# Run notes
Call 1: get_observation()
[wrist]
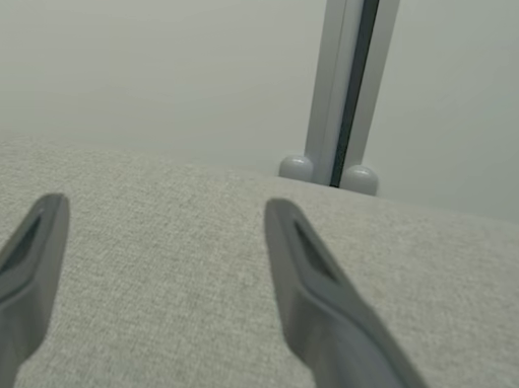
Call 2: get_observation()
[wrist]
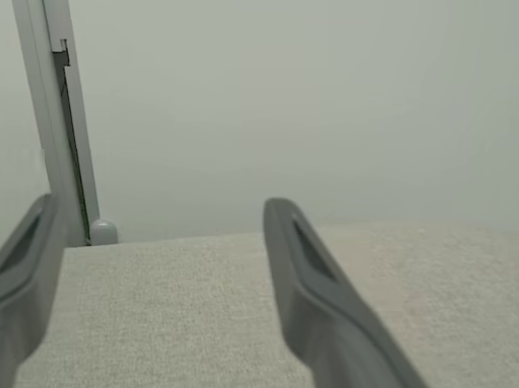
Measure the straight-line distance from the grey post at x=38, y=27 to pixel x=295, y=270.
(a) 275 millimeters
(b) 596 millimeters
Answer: (b)
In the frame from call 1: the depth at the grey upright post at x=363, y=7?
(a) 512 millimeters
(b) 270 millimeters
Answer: (a)
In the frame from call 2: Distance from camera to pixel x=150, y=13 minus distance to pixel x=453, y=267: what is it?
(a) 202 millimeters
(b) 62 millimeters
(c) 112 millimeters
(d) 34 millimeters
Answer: (a)
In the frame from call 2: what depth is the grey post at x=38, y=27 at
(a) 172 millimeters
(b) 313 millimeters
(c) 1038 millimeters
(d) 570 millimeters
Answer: (d)
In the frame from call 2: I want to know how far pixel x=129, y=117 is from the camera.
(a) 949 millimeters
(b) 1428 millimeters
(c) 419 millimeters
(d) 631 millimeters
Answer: (d)
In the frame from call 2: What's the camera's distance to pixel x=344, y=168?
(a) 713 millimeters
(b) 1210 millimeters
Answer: (a)
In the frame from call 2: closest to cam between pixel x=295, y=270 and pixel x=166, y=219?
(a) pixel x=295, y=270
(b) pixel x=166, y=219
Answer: (a)
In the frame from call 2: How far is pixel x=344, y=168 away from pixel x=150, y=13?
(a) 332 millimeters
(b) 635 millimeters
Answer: (a)
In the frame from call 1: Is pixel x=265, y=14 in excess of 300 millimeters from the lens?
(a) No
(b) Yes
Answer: (b)
